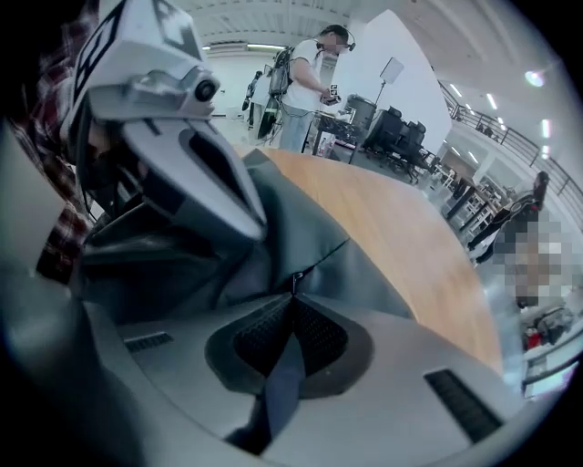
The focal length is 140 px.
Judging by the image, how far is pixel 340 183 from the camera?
38.2 centimetres

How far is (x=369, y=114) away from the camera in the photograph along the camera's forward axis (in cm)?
207.7

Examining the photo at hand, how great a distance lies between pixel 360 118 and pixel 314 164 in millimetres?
2945

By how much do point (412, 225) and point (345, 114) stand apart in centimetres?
156.4

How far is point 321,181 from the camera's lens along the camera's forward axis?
0.373 metres

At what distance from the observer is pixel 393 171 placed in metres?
2.370

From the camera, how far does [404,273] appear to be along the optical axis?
0.210 m

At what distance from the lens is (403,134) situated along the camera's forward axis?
220.8 cm

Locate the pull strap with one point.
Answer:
[281, 368]

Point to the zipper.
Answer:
(326, 255)

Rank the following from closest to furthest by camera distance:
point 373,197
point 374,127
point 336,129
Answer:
1. point 373,197
2. point 336,129
3. point 374,127

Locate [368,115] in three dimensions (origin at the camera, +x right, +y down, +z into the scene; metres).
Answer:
(1.495, -2.269, 2.096)

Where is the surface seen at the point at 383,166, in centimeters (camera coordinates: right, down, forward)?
(181.9, -125.2, 235.7)

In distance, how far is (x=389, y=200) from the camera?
1.255 ft

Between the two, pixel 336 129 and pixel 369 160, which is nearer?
pixel 336 129

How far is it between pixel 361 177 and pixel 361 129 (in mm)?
1190

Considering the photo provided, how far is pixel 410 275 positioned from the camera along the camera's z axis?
0.209m

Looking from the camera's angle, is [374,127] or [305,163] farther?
[374,127]

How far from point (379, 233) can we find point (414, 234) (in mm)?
140
